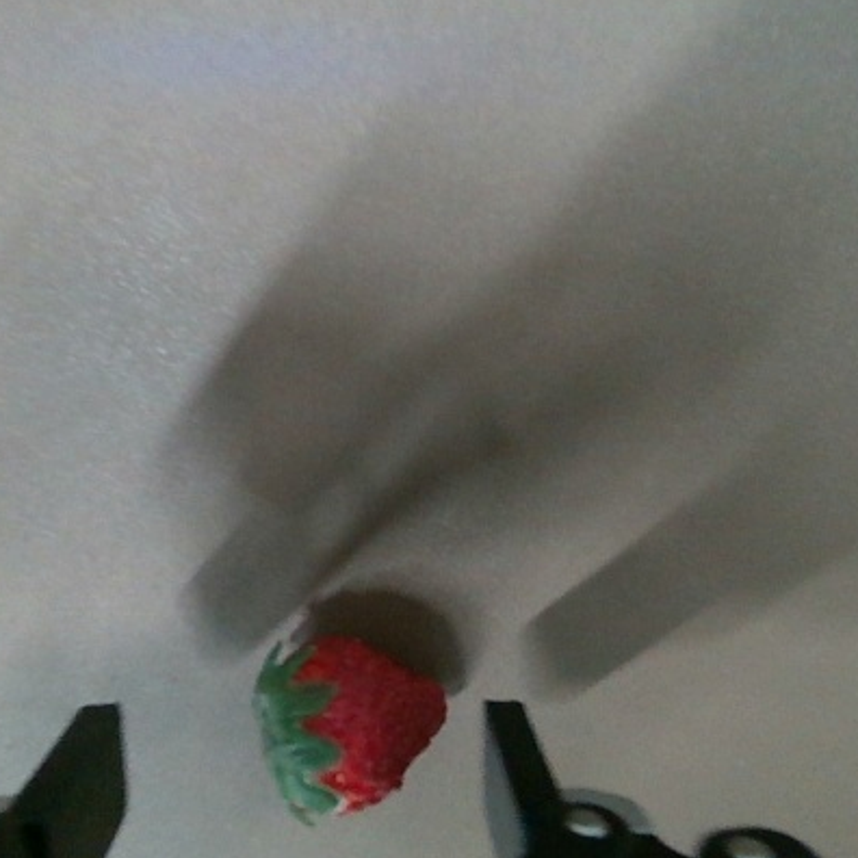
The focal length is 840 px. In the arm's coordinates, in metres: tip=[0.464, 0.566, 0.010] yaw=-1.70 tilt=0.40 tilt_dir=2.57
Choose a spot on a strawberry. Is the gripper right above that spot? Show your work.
Strawberry: pixel (345, 716)
Going straight down, the gripper lands at: (303, 733)
Gap right in the picture ≈ 0.009 m
Gap up in the picture ≈ 0.010 m
Picture right, in the arm's axes = (cos(yaw), sin(yaw)) = (cos(-1.70), sin(-1.70)) = (-0.129, -0.992)
Picture up, in the arm's axes = (-sin(yaw), cos(yaw)) = (0.992, -0.129)
Move = gap right × picture right + gap up × picture up = 0.009 × (-0.129, -0.992) + 0.010 × (0.992, -0.129) = (0.009, -0.010) m
New position = tip + move = (0.464, 0.566) + (0.009, -0.010) = (0.473, 0.556) m
Distance to move = √(0.009² + (-0.010)²) = 0.013 m
Lined up (within 0.02 m)? 0.013 < 0.02, so yes
